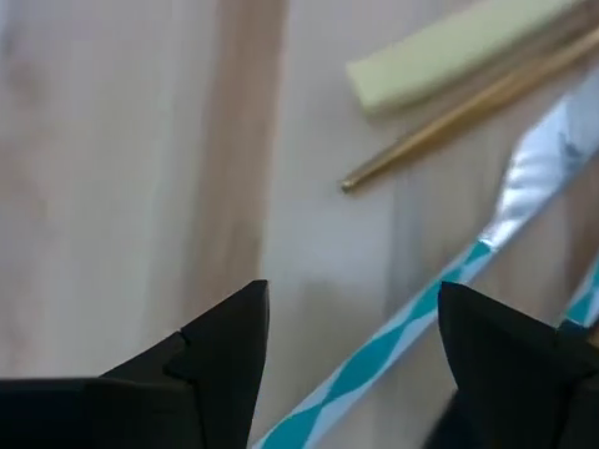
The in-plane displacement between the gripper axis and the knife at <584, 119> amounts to 7.1 cm right and 4.5 cm up.
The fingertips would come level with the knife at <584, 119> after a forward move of 2.8 cm.
